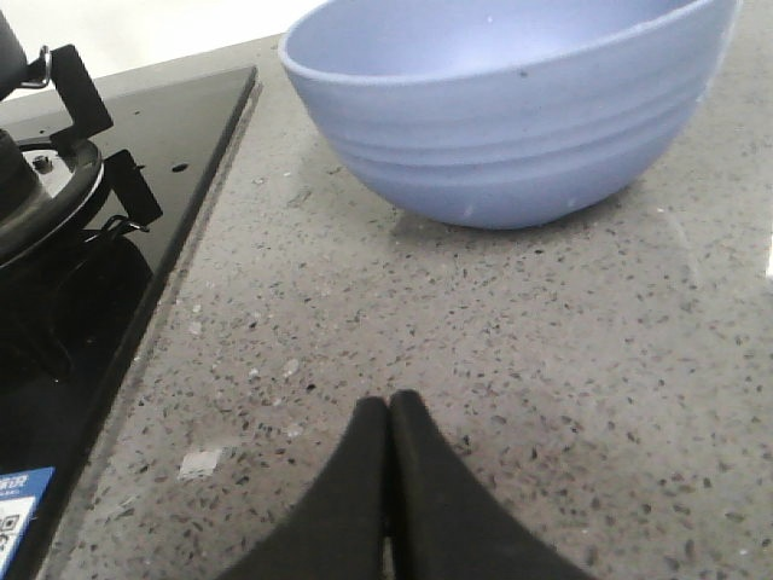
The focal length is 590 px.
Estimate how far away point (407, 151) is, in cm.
17.0
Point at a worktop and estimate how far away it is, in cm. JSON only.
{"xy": [484, 361], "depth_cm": 17.0}
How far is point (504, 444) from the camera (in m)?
0.147
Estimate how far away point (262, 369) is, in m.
0.186
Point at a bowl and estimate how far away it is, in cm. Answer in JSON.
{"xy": [507, 109], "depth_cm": 14.7}
